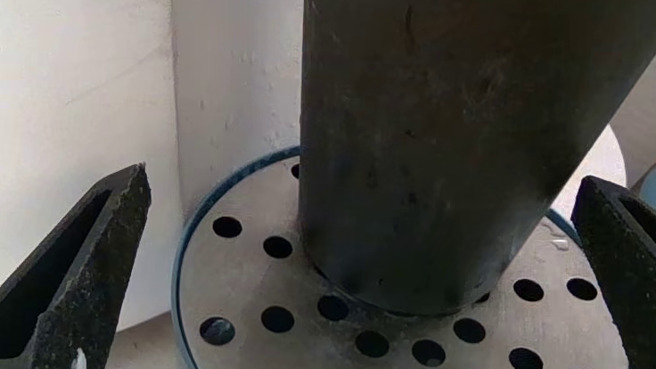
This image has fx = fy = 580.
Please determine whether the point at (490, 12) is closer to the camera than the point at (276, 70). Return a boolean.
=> True
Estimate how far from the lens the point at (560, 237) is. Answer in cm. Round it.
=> 18
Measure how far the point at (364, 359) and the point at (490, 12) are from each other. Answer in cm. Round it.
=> 9
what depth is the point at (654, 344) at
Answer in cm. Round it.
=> 10
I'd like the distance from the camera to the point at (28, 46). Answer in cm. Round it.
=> 12
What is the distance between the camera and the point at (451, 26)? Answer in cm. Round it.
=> 10
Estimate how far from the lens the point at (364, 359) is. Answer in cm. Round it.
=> 14
